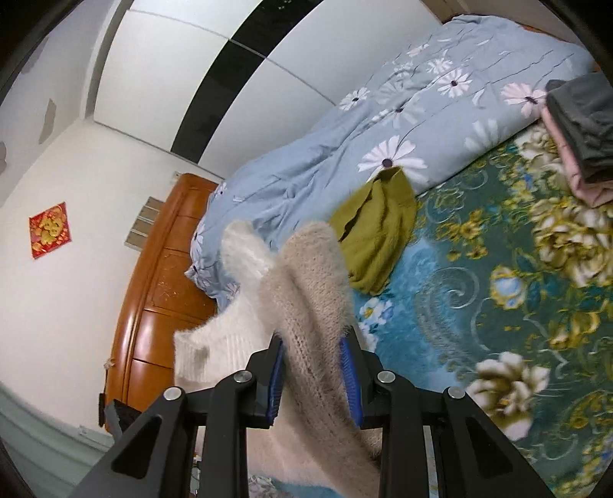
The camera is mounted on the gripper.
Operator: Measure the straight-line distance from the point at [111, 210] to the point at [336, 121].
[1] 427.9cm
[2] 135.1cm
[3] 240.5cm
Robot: 2
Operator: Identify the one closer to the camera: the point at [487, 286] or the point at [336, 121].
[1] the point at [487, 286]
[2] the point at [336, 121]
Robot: 1
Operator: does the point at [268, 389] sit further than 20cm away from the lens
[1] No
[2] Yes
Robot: 1
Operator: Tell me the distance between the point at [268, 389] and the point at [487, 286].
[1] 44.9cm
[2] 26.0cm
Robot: 1
